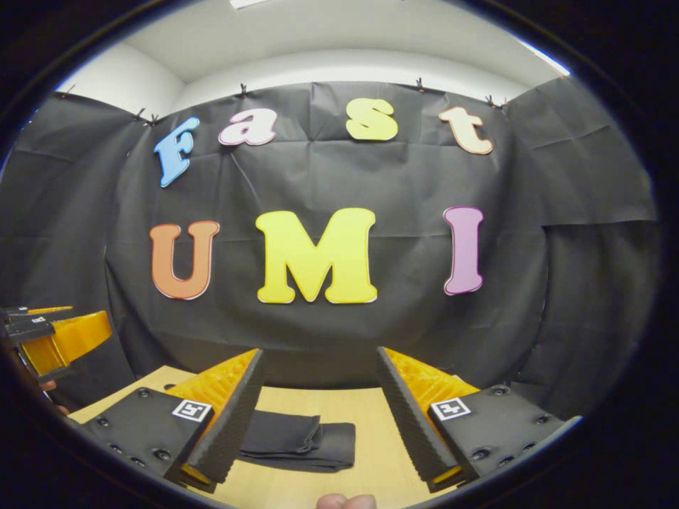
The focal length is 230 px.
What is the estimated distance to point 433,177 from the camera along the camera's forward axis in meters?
0.731

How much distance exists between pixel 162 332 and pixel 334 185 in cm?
91.9

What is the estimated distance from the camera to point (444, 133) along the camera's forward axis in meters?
0.743

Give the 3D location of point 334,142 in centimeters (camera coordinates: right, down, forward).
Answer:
(-1.0, -46.5, 73.3)

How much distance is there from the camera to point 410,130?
2.458ft

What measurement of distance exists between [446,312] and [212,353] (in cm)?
84.8

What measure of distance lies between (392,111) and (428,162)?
12.19 inches

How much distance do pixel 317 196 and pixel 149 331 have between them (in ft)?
3.021

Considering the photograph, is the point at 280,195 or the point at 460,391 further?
the point at 280,195

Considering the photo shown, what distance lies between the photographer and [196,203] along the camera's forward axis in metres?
0.681

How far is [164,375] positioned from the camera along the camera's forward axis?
0.553m

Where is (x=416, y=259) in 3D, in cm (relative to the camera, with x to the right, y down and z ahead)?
(25.1, 1.5, 70.0)

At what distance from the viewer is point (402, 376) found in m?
0.104

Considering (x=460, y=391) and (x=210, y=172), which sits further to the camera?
(x=210, y=172)

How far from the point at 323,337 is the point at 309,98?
1.049 metres

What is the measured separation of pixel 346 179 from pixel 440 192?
1.120 feet

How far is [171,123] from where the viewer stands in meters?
0.684

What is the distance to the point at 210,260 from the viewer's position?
0.671 meters

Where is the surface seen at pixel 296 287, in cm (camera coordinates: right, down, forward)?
(-13.1, 11.5, 67.7)

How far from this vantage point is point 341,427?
1.424 feet
